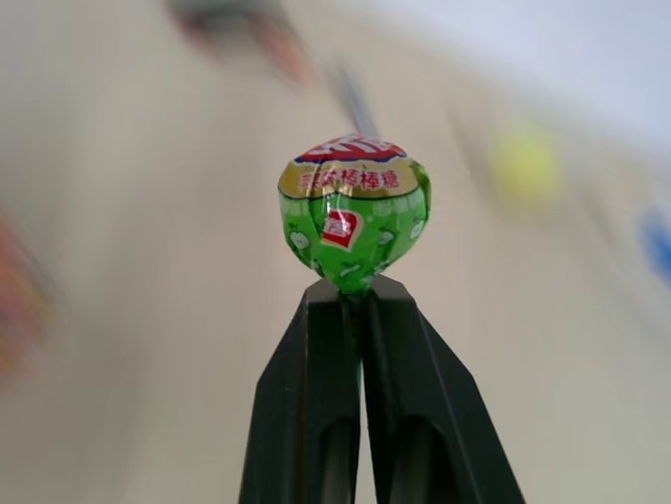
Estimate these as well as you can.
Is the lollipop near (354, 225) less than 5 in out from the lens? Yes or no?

yes

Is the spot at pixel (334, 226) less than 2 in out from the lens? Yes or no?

no

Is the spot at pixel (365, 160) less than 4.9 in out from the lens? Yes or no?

yes

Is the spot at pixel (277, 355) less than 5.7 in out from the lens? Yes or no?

yes

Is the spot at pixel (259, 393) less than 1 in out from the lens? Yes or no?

no

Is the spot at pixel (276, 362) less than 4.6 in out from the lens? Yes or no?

yes

